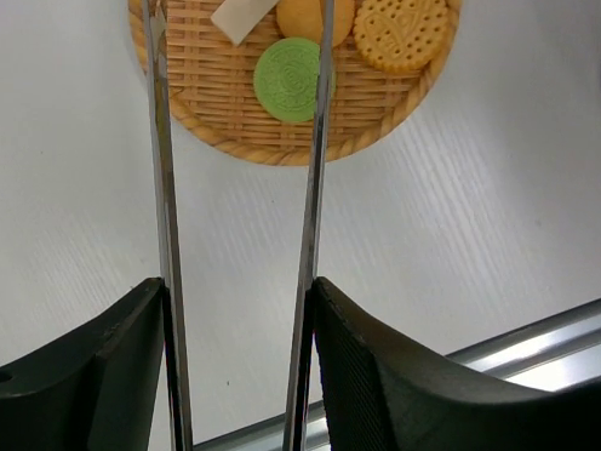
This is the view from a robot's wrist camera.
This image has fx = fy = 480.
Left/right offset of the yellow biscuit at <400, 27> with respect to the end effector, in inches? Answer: 3.3 in to the right
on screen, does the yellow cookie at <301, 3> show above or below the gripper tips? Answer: above
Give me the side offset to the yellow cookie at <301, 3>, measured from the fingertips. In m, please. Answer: 0.035 m to the right
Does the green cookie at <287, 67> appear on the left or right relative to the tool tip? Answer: right
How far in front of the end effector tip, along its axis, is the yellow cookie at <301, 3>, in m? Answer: 0.179 m
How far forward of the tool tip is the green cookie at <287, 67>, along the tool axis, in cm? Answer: 15.0 cm
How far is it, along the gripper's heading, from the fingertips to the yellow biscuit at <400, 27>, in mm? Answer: 157 mm
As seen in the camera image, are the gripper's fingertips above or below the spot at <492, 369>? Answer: above
